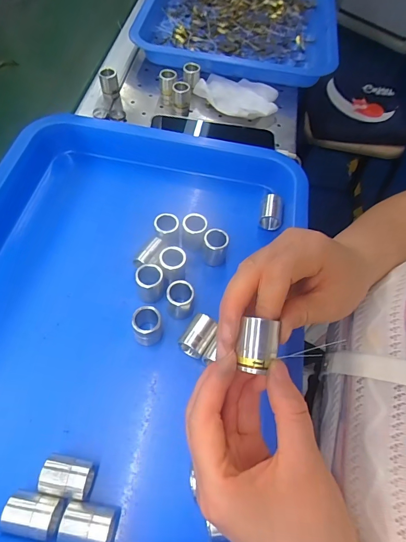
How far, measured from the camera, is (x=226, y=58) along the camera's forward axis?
19.31 inches

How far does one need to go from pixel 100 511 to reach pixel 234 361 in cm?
13.6

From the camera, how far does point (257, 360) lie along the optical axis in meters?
0.191

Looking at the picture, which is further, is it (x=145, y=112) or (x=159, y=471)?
(x=145, y=112)

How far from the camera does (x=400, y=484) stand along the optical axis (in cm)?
19.6

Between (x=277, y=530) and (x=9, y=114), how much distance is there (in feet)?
1.797

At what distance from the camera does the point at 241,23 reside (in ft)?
1.888

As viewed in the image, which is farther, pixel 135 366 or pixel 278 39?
pixel 278 39

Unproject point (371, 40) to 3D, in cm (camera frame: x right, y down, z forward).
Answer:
(93.1, -127.1, 194.9)

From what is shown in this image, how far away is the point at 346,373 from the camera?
0.257m

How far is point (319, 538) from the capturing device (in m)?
0.160

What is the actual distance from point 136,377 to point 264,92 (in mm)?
435

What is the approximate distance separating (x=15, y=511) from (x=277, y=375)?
18.3cm

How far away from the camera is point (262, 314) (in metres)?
0.199

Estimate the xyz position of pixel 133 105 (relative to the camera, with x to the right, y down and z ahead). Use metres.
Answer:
(-0.097, -0.230, 0.489)

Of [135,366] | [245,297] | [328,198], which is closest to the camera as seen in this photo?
[245,297]

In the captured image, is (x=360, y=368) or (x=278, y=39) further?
(x=278, y=39)

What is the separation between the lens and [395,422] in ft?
0.701

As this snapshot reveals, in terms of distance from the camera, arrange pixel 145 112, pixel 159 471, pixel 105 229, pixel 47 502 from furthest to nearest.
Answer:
pixel 145 112
pixel 105 229
pixel 159 471
pixel 47 502

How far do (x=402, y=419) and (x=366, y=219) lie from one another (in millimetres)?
205

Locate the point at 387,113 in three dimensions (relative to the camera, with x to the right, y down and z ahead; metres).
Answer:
(0.530, -0.453, 1.014)

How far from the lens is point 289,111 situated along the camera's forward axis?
1.638ft

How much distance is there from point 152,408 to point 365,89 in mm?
1161
